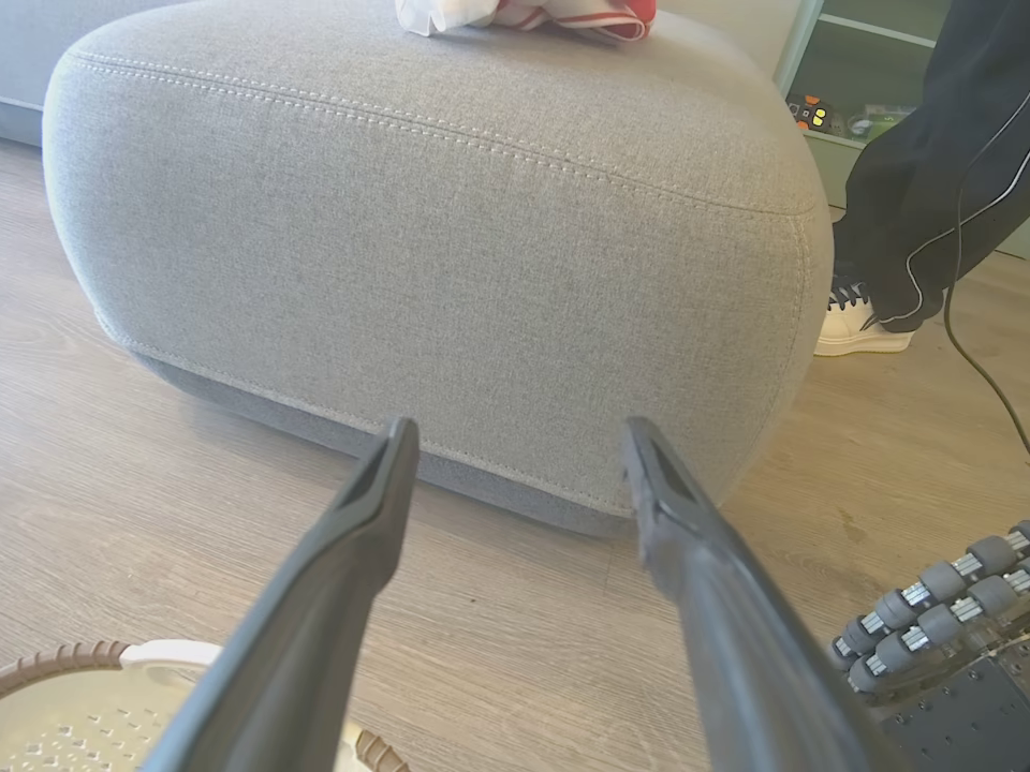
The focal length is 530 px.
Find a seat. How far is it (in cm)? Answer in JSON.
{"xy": [431, 237], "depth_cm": 29.8}
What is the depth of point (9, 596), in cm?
36.3
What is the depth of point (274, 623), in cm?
6.3
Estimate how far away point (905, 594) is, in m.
0.323
